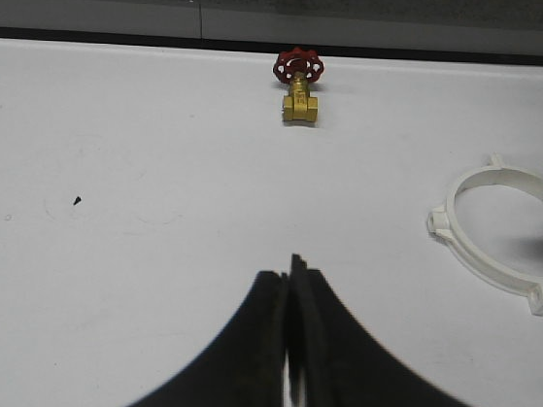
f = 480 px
Input: What's the 3D distance the surface at (154, 63) to the surface at (11, 104)?
Output: The surface at (154, 63) and the surface at (11, 104) are 147 millimeters apart.
Input: how far the surface at (362, 400) from the surface at (492, 119)
Output: The surface at (362, 400) and the surface at (492, 119) sit about 497 millimeters from each other.
Input: Need depth of the surface at (362, 400) from the camera.
Output: In camera coordinates, the surface at (362, 400) has a depth of 66 millimeters.
